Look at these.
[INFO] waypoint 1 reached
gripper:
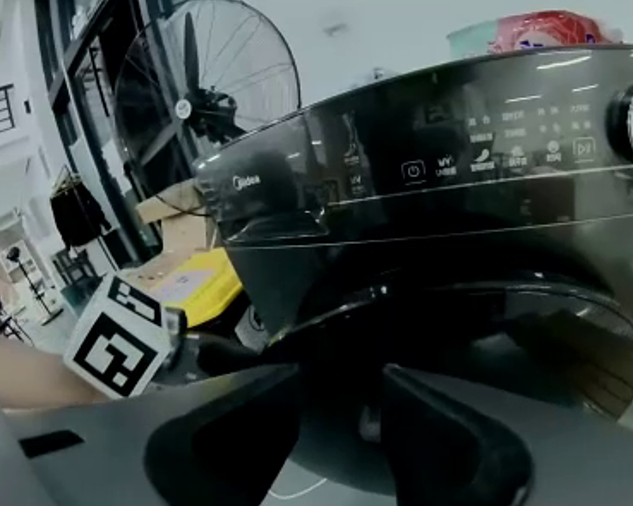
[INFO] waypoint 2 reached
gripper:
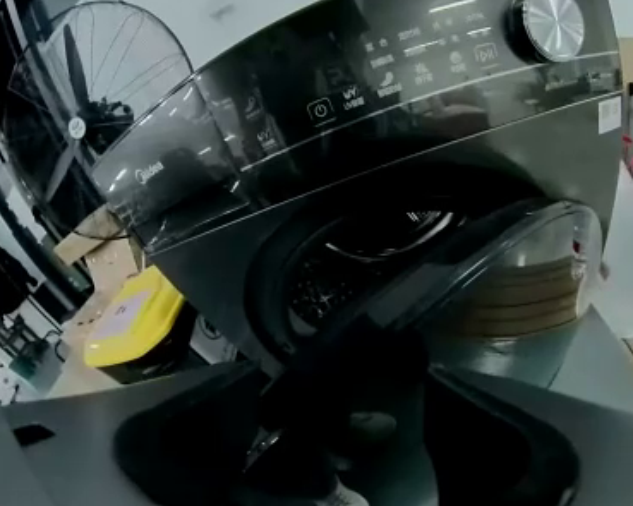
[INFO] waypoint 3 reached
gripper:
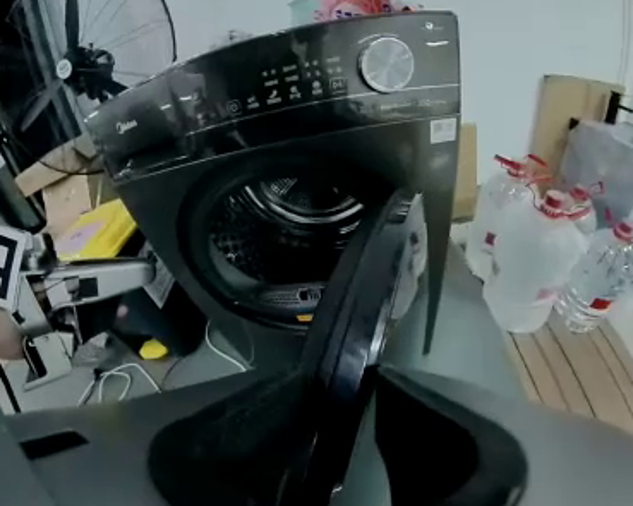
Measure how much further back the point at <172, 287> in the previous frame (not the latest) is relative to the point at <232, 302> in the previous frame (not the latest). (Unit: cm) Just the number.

29.3

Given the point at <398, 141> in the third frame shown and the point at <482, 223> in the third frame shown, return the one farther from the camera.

point at <482, 223> in the third frame shown

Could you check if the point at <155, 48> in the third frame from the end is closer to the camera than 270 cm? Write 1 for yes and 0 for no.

1

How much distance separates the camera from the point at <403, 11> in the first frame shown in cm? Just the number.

62.0

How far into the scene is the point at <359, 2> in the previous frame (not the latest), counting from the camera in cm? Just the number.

13.2

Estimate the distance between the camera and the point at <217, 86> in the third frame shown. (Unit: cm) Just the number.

28.6

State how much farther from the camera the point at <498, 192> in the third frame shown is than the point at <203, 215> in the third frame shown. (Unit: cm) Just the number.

35.6

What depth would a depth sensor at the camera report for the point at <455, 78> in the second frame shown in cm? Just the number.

15.0

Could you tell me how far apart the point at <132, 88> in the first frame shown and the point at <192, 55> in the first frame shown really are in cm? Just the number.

139.6

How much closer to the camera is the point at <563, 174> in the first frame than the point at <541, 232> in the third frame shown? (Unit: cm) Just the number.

44.0

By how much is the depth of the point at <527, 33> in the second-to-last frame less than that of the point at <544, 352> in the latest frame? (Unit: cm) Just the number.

60.1

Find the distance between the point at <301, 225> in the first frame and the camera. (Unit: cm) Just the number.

27.6

